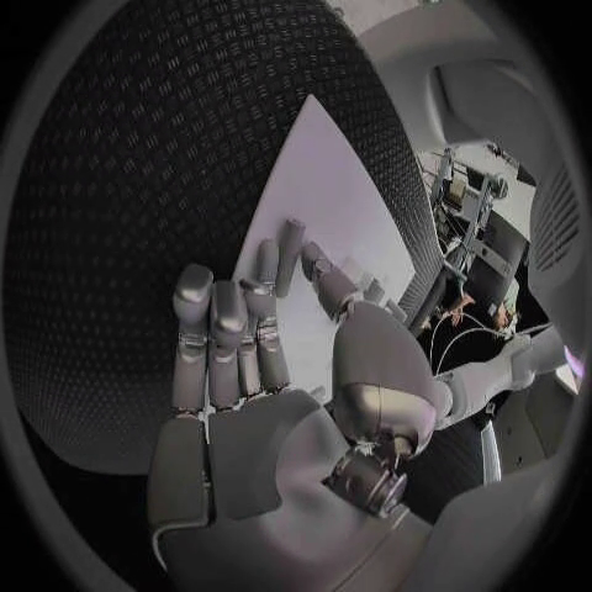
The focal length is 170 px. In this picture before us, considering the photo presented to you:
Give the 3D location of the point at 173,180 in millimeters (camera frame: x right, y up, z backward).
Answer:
(-68, 52, -71)

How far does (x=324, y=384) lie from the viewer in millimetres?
339

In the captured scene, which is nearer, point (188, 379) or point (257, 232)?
point (188, 379)

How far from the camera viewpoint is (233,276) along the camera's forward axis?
119mm

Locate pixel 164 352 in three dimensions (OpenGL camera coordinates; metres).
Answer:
(-0.111, -0.040, -0.116)

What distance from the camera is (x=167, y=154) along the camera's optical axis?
63 millimetres

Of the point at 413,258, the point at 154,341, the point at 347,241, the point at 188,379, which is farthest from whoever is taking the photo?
the point at 413,258

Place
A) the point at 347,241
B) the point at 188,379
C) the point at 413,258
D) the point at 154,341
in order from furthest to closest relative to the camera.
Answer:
the point at 413,258 → the point at 347,241 → the point at 154,341 → the point at 188,379

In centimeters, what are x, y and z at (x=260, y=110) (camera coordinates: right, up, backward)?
(-1.9, 9.0, -7.6)

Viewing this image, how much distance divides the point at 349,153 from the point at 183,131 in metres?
0.122

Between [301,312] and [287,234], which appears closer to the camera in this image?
[287,234]

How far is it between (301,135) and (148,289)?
13.4 cm

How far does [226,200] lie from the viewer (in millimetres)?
93

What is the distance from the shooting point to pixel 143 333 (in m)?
0.099

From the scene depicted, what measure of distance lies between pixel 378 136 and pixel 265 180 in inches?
4.63

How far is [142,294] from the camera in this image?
0.088 meters

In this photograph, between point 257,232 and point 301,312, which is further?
point 301,312

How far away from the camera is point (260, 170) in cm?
9.4

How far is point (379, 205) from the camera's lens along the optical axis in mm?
161

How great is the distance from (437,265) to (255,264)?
2.160 ft

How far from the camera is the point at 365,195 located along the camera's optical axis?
144mm

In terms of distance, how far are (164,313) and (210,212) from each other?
2.78 inches

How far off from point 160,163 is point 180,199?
21mm
